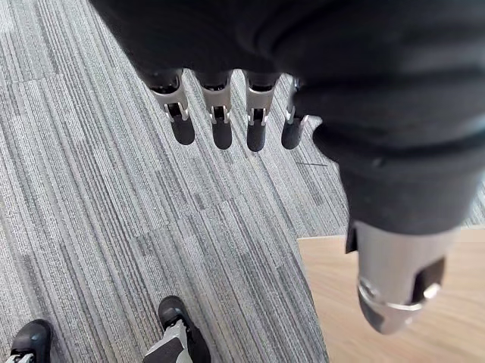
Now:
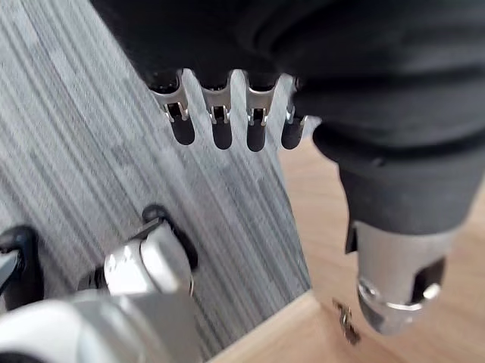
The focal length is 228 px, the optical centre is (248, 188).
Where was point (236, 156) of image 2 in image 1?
[255, 242]
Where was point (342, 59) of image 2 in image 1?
on the gripper
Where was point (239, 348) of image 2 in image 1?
out of view
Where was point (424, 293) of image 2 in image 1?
on the gripper
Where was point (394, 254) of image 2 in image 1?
on the gripper
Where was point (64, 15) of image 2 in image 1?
[111, 118]
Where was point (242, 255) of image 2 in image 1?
[259, 358]
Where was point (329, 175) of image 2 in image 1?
hidden
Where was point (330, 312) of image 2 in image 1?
out of view
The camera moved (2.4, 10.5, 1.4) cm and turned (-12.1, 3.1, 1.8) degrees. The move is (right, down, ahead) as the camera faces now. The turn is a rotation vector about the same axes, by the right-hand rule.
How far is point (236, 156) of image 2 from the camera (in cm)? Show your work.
Same point in image 1: (255, 242)
Lens distortion: small
With the camera's turn undone = (255, 242) rotated by (12.1, -3.1, -1.8) degrees = (243, 193)
Shift in y = 193 - 156 = 37 px
Pixels from centre = 193 - 188 = 5 px
Depth = (focal length × move down - pixels from centre × move ahead) / shift = (228 × 10.5 - 5 × 1.4) / 37 = (2394 - 7) / 37 = 2387 / 37 = 64.5 cm
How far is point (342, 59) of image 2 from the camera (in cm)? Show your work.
Same point in image 1: it moves with the camera, so can't triangulate
Depth by eye ≈ 4.5 cm
